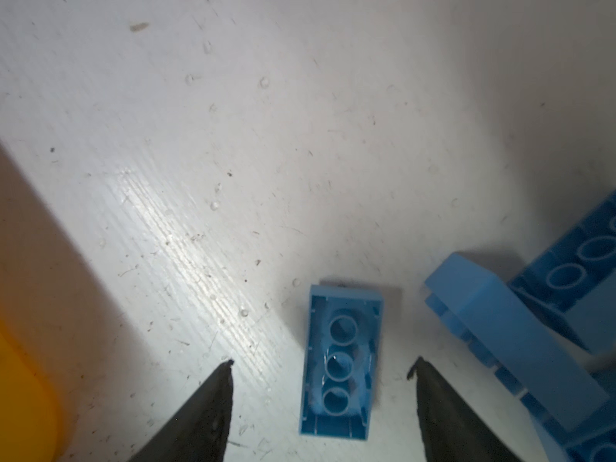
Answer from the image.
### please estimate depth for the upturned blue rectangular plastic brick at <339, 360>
~117 millimeters

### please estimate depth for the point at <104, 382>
~139 millimeters

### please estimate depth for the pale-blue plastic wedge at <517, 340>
~88 millimeters

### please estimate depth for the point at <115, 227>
~126 millimeters

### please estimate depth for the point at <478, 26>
~101 millimeters

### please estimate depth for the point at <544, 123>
~104 millimeters

